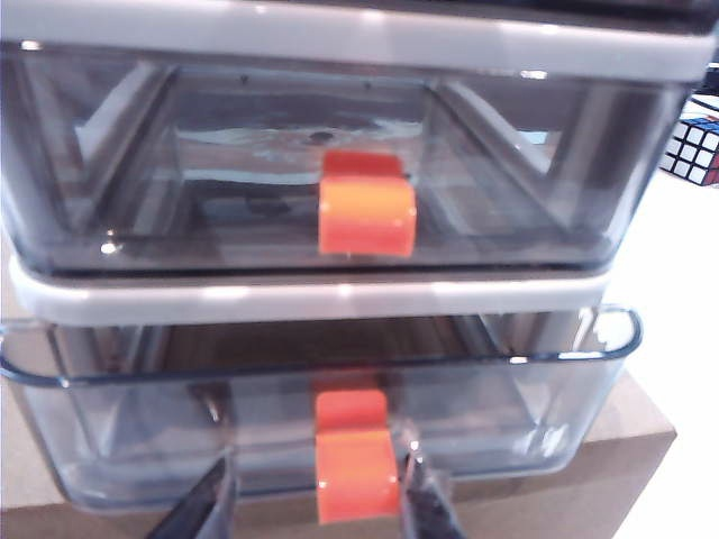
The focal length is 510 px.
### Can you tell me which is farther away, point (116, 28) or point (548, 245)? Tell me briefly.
Point (548, 245) is the farther one.

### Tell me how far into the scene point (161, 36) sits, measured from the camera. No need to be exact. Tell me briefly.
Approximately 0.08 meters.

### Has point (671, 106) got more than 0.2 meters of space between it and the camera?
no

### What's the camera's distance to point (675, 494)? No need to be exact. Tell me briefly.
Maybe 0.24 meters.

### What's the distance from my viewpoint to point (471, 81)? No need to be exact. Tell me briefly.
I'd estimate 0.09 meters.

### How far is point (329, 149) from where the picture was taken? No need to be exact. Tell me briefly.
Depth: 0.10 meters.

